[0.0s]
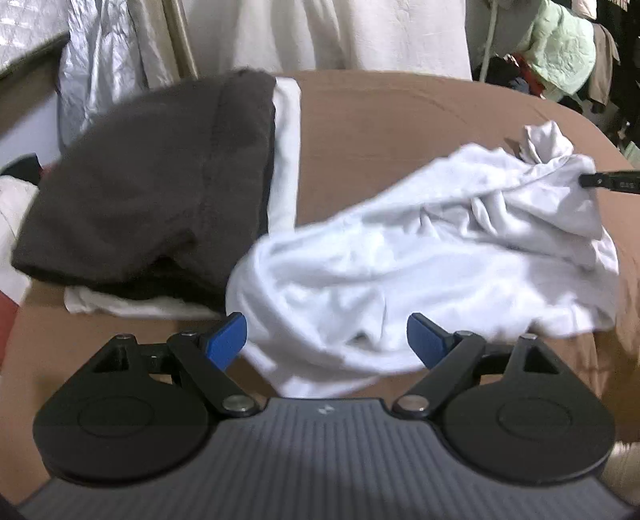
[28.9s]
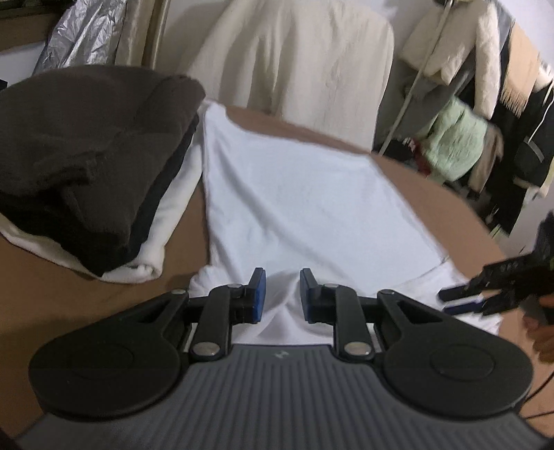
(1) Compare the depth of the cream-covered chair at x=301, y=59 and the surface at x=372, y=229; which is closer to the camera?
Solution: The surface at x=372, y=229.
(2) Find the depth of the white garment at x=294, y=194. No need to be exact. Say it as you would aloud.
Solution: Eighteen inches.
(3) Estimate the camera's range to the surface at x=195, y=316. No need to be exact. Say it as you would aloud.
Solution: Four inches.
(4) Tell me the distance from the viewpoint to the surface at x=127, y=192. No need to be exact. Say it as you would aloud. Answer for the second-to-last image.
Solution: Ten inches.
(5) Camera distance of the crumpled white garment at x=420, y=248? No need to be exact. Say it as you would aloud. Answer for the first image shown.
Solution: Twelve inches.
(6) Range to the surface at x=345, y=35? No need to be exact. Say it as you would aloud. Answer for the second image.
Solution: Thirty-two inches.
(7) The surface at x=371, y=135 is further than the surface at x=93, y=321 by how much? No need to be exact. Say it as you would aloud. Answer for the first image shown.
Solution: Nine inches.
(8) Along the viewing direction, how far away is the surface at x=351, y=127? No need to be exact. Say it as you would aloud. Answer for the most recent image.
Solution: Thirty-nine inches.
